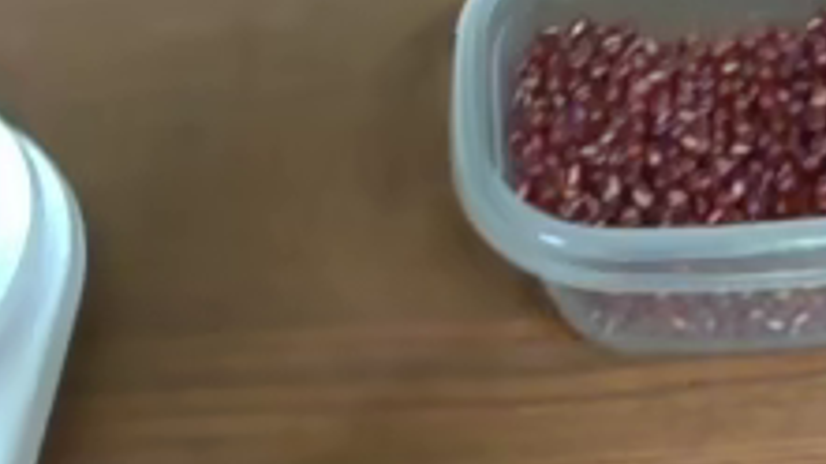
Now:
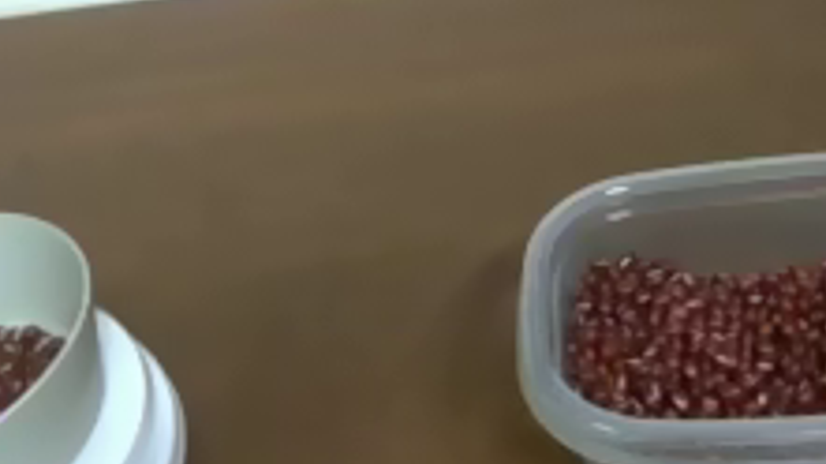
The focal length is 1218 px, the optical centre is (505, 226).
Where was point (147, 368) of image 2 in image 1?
[31, 162]
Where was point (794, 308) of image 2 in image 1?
[774, 77]
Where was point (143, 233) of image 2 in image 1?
[30, 2]
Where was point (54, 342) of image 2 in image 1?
out of view
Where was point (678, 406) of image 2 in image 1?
[639, 203]
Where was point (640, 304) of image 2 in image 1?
[595, 79]
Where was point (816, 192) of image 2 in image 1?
out of view
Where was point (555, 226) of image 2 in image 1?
out of view
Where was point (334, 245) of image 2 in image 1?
[248, 9]
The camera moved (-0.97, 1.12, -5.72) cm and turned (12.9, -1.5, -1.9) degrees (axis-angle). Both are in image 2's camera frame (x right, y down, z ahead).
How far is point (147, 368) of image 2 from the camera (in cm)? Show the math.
In image 1: (31, 162)
Lens distortion: small
Without the rotation = (31, 162) rotated by (-12.9, 1.5, 1.9) degrees = (60, 422)
Disparity in x = 60 - 147 = -87 px
Pixels from centre = 60 - 505 = -445 px
Depth = (focal length · move right - pixels from centre · move ahead) / disparity = (1218 · (-0.97) - (-445) · (-5.72)) / (-87) = (-1181.46 - 2545.4) / (-87) = -3726.86 / (-87) = 42.8 cm
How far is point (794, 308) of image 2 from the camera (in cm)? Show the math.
In image 1: (774, 77)
Lens distortion: small
Without the rotation = (774, 77) rotated by (-12.9, 1.5, 1.9) degrees = (808, 362)
Disparity in y = 362 - 308 = 54 px
Pixels from centre = 362 - 226 = 136 px
Depth = (focal length · move down - pixels from centre · move ahead) / disparity = (1218 · 1.12 - 136 · (-5.72)) / 54 = (1364.16 - (-777.92)) / 54 = 2142.08 / 54 = 39.7 cm
